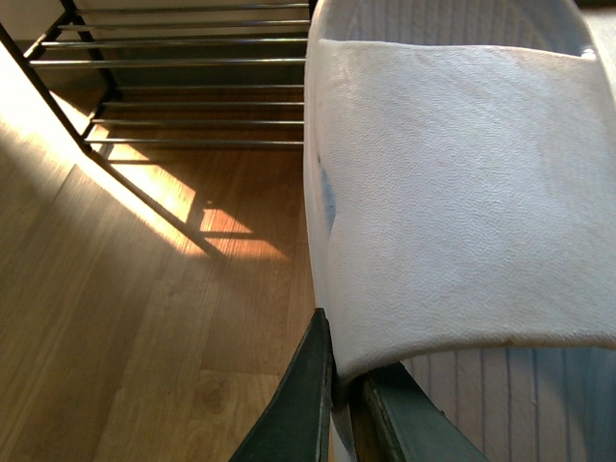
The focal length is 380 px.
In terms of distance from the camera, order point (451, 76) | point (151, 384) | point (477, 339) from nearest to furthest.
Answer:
point (477, 339), point (451, 76), point (151, 384)

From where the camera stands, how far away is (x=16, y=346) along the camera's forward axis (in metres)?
0.58

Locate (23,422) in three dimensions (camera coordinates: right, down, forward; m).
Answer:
(-0.391, 0.256, 0.522)

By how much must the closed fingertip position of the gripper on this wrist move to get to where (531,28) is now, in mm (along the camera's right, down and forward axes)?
(69, -93, 29)

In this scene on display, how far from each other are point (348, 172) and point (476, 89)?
0.04 metres

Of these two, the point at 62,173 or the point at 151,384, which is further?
the point at 62,173

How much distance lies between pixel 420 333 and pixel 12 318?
0.74 meters

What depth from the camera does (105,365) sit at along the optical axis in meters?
0.56

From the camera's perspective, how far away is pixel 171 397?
0.52 meters

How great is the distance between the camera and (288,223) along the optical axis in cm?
67.5

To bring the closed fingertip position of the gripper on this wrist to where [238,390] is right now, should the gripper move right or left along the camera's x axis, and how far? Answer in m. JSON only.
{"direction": "left", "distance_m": 0.103}

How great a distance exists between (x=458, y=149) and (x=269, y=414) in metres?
0.06

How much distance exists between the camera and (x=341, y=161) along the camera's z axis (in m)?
0.09

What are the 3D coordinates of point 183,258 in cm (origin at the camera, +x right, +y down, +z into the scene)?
(-21.2, 3.9, 65.0)

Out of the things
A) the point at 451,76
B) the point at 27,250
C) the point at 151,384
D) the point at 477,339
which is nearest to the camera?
the point at 477,339

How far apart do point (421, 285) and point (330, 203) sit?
0.03 meters

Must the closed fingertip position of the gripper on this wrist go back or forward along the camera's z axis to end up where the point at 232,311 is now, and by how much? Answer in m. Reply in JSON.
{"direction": "forward", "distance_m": 0.488}

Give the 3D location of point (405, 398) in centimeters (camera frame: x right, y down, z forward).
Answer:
(1.6, 2.7, 6.3)

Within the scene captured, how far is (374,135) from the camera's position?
83mm

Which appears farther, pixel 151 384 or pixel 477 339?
pixel 151 384

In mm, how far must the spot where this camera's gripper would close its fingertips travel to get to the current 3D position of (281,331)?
479

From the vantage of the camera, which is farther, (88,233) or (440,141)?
(88,233)

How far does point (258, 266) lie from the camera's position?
631mm

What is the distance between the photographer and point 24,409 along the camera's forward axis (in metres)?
0.53

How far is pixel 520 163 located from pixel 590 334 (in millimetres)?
35

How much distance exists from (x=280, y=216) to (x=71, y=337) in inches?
15.03

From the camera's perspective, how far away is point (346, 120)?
0.290ft
